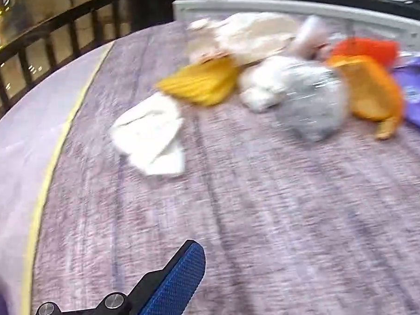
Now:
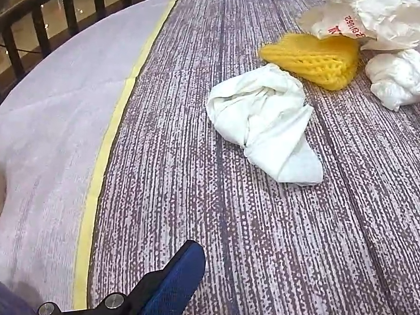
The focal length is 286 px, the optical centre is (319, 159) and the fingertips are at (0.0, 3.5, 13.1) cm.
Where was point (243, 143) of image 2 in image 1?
[129, 153]
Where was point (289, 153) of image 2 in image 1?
[157, 154]
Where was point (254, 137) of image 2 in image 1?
[136, 147]
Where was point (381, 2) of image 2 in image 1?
[240, 23]
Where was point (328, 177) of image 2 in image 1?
[194, 170]
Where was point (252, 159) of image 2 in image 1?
[132, 162]
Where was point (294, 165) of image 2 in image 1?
[161, 162]
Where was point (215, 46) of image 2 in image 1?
[131, 86]
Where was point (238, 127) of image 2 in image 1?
[129, 142]
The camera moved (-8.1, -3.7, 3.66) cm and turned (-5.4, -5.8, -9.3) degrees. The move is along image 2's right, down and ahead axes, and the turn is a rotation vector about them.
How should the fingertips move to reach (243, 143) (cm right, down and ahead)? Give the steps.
Match in image 1: (129, 153)
Lens distortion: too large to triangulate
Depth ~ 17.2 cm
Right of the camera = (x - centre x) * depth / focal length = (243 - 319) * 17.2 / 286 = -4.6 cm
Down from the camera = (y - centre y) * depth / focal length = (143 - 159) * 17.2 / 286 = -1.0 cm
From the fingertips = (right, down, depth) - fingertips = (-4.6, -1.0, 17.2) - (0.0, 3.5, 13.1) = (-4.6, -4.5, 4.1) cm
If I closed now, would that point be between the fingertips? no
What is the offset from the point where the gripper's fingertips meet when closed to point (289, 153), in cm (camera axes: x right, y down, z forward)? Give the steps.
Match in image 1: (157, 154)
Lens distortion: too large to triangulate
Depth ~ 16.4 cm
Right of the camera = (x - centre x) * depth / focal length = (289 - 319) * 16.4 / 286 = -1.7 cm
Down from the camera = (y - centre y) * depth / focal length = (153 - 159) * 16.4 / 286 = -0.3 cm
From the fingertips = (right, down, depth) - fingertips = (-1.7, -0.3, 16.4) - (0.0, 3.5, 13.1) = (-1.7, -3.8, 3.3) cm
If I closed now, would that point be between the fingertips? no
